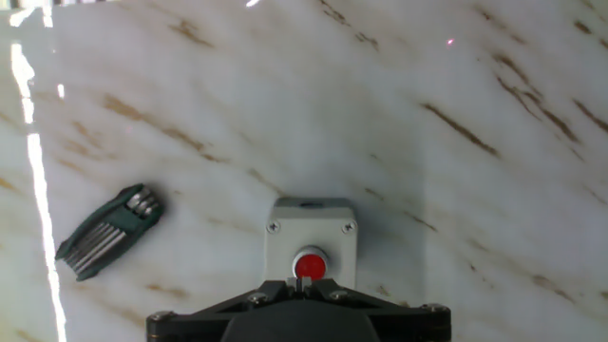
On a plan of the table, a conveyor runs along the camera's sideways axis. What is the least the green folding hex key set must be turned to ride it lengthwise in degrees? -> 43
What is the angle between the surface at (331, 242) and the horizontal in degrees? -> 4
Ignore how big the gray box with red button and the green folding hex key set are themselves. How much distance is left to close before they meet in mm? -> 107
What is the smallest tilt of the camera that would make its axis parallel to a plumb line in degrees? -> 9
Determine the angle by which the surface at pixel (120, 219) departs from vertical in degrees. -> 86
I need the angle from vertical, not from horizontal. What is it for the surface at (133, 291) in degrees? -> 90
